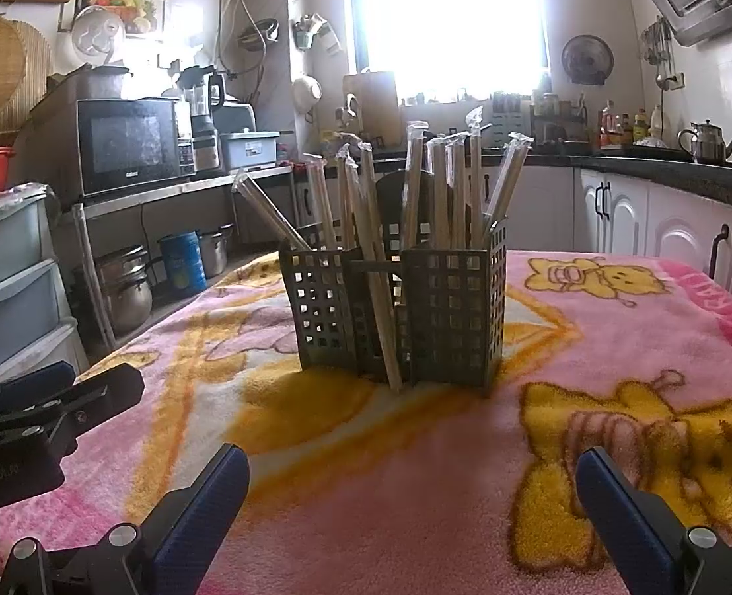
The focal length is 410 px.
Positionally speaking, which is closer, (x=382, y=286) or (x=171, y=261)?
(x=382, y=286)

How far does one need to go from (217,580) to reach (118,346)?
93.0 cm

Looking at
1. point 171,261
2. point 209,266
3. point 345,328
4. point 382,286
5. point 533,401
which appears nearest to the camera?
point 533,401

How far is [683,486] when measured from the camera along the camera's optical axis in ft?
0.517

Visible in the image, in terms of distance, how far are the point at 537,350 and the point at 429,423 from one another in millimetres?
137

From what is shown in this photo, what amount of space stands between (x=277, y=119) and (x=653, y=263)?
199.3 cm

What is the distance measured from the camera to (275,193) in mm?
1892

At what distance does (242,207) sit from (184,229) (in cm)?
38.5

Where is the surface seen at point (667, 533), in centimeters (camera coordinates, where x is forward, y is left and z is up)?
(5.6, -6.2, -4.8)

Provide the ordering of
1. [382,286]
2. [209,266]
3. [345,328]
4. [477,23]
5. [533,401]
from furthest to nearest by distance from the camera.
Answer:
[477,23] → [209,266] → [345,328] → [382,286] → [533,401]

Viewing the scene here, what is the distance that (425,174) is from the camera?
1.094 feet

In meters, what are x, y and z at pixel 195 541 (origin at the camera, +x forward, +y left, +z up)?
(0.074, 0.041, -0.054)

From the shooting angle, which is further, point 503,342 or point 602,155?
point 602,155

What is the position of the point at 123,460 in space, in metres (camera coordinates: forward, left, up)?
(0.258, 0.195, -0.119)

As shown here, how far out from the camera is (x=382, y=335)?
12.35 inches

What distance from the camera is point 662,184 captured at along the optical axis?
2.202 ft

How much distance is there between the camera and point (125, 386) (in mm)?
149

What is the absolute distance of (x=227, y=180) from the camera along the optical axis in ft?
4.510

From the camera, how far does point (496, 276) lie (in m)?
0.284

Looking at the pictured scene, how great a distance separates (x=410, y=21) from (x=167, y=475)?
259.3 cm

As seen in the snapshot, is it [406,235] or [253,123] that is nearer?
[406,235]

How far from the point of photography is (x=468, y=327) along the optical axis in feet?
0.925

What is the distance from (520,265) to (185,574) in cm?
60.2
